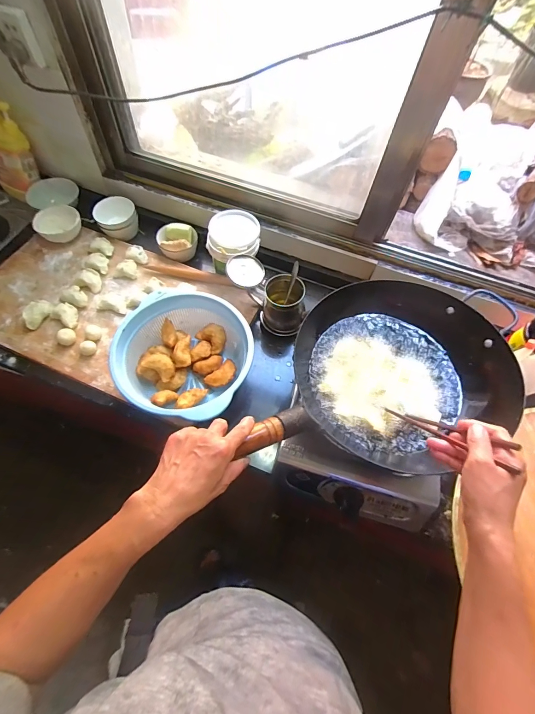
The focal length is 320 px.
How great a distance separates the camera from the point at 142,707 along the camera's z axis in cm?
23.7

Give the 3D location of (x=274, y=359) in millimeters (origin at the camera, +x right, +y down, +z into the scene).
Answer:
(18, 8, 813)

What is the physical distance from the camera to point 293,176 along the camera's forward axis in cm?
100.3

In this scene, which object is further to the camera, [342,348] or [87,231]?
[87,231]

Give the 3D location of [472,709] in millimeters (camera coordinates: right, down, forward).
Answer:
(184, 318, 292)

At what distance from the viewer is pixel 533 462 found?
0.591 meters

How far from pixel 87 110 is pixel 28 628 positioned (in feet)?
3.371

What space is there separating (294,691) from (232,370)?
49.5 cm

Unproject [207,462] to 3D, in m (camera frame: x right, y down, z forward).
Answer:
(-0.065, 0.115, 0.353)

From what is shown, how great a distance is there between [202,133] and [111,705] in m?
1.393

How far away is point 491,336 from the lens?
56.7 cm

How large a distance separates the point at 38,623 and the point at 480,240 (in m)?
1.102

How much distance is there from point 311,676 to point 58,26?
1.170m

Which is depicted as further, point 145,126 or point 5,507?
point 5,507

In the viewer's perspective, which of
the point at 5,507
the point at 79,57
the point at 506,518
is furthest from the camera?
the point at 5,507

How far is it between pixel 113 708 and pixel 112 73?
106.0cm

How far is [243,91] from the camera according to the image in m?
1.046

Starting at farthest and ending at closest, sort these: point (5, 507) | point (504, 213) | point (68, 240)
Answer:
1. point (5, 507)
2. point (68, 240)
3. point (504, 213)

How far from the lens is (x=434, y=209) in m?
0.847

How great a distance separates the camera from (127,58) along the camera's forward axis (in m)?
0.749

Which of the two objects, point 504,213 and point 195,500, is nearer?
point 195,500

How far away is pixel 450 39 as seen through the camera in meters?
0.478

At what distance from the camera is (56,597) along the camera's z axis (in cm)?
30.1
